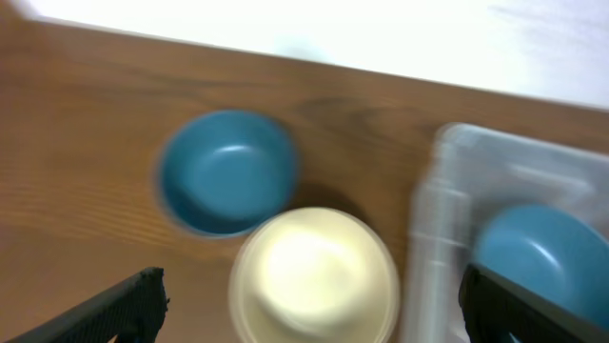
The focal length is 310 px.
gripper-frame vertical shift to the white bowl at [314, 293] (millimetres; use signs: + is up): -229
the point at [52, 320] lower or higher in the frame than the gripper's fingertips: lower
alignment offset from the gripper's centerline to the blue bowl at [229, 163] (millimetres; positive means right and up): -112, -114
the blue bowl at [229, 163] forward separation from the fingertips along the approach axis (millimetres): 337
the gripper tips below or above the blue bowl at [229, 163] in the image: below
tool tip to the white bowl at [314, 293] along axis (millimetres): 204
